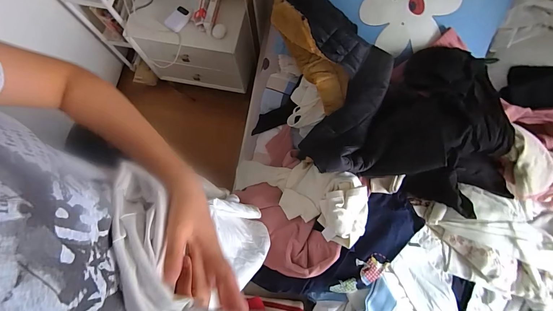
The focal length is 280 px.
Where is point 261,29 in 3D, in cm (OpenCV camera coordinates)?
(-6.5, -55.9, 123.9)

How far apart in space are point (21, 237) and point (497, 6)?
1182 millimetres

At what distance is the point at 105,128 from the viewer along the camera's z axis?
0.369 m

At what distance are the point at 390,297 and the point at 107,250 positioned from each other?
0.656m

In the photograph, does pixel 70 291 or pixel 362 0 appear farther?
pixel 362 0

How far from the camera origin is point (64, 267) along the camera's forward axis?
0.648ft

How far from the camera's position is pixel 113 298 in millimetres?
259

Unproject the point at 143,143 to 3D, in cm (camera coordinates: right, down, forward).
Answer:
(-16.9, -1.6, 35.8)

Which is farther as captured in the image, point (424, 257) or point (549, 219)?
point (549, 219)

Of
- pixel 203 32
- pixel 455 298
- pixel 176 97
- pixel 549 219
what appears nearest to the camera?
pixel 455 298

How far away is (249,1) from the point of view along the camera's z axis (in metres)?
1.171

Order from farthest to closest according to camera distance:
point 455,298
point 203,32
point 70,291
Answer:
point 203,32 → point 455,298 → point 70,291

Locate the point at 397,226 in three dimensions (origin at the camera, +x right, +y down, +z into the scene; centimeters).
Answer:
(32.3, 18.7, 74.5)

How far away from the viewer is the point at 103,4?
100.5 cm

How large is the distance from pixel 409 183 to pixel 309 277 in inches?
15.24

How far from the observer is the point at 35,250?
183mm

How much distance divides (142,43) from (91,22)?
0.835 ft

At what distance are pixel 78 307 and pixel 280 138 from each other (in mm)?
751

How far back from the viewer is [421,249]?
75.2 centimetres

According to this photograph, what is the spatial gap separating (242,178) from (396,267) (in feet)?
1.701

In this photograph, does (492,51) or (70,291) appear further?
(492,51)

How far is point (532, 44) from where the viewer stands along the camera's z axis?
86.7 centimetres

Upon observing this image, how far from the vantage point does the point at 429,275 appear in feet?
2.397
